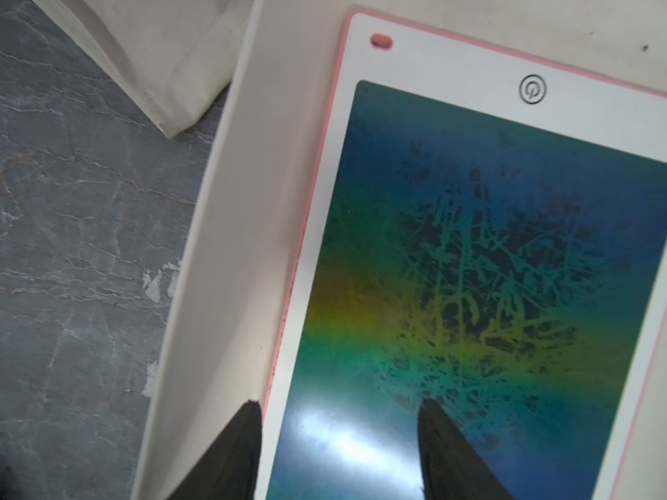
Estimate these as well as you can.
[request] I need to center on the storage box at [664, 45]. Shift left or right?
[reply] right
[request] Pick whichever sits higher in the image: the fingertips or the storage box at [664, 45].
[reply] the storage box at [664, 45]
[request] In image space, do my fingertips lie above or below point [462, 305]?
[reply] below
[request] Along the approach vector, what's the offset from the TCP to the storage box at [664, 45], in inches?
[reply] 4.0
